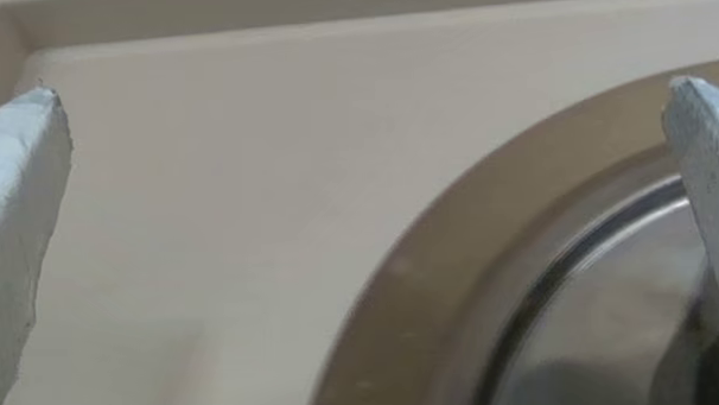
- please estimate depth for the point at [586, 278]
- About 20.4 centimeters.
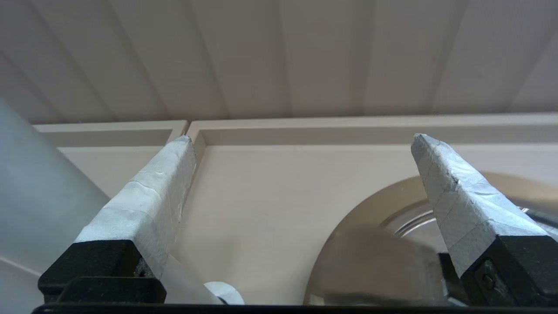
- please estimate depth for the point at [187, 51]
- About 34.5 centimeters.
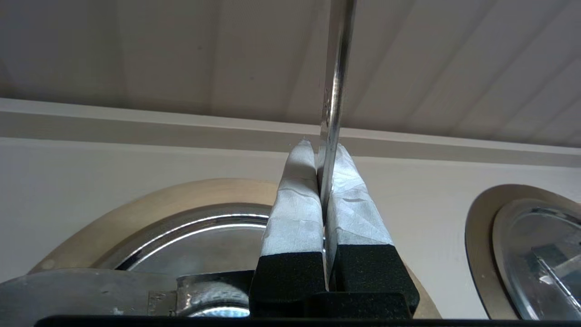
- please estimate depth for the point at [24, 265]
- About 20.3 centimeters.
